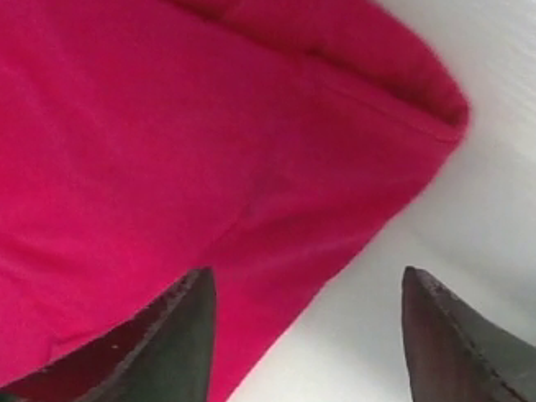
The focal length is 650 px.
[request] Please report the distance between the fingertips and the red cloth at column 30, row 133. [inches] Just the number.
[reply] 7.2
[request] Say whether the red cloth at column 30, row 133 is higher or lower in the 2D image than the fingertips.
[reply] higher
